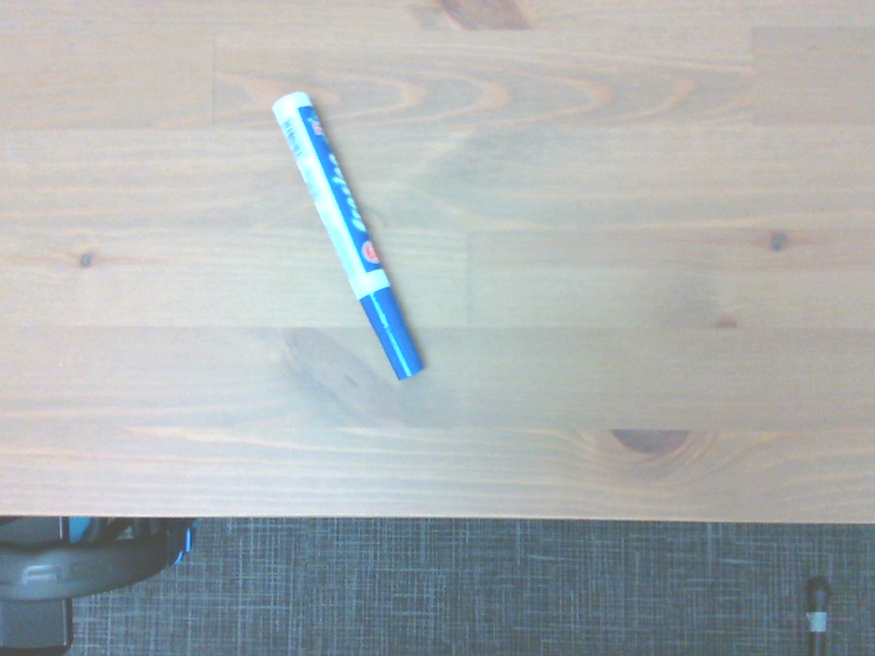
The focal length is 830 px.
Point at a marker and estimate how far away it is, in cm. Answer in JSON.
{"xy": [295, 115], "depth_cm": 36.8}
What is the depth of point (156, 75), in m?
0.381
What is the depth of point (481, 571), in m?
1.090
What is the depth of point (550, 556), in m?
1.090
